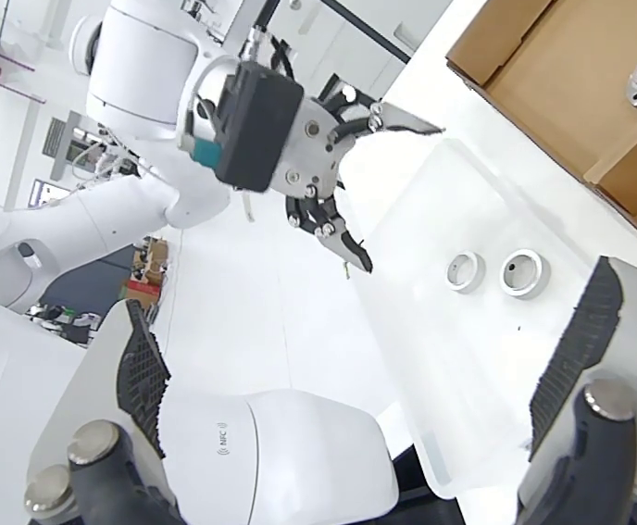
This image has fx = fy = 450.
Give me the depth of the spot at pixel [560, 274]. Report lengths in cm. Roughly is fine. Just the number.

40

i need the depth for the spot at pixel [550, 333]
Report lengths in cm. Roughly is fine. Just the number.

38

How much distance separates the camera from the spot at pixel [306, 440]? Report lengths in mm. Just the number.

522

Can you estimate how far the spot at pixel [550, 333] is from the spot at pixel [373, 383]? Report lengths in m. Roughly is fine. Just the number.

1.39

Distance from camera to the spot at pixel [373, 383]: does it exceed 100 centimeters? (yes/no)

Yes

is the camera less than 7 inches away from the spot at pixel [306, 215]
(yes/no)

No

